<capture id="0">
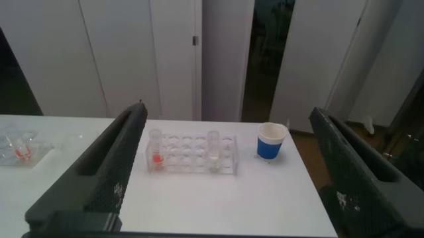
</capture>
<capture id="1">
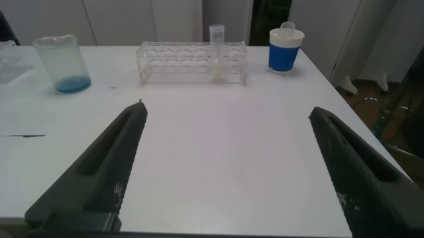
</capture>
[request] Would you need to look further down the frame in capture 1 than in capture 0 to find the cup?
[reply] no
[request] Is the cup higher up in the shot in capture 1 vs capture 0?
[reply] yes
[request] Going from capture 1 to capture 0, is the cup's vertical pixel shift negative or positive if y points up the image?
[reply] negative
